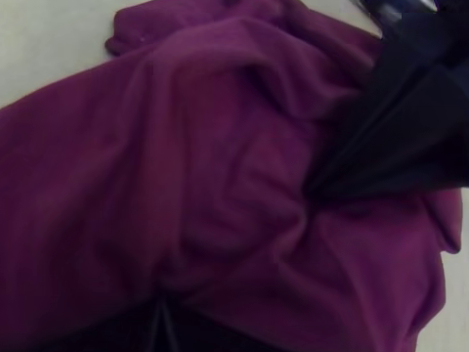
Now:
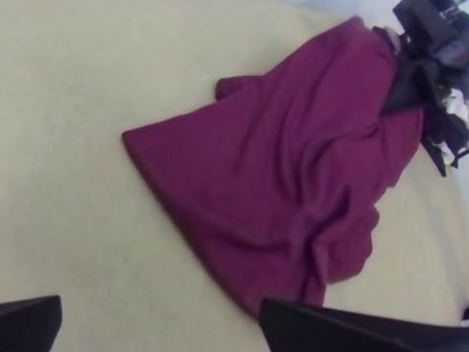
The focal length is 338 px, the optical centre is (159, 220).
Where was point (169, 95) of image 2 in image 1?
out of view
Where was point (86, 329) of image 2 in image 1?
out of view
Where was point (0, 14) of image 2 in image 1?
out of view
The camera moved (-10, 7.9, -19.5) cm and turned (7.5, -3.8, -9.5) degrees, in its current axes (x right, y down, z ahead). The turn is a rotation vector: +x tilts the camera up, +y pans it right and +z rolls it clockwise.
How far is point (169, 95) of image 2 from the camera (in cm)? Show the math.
Same point in image 1: out of view, so can't triangulate
Depth by eye ≈ 30.8 cm
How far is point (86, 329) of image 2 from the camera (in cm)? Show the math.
Same point in image 1: out of view, so can't triangulate
Depth by eye ≈ 21.7 cm
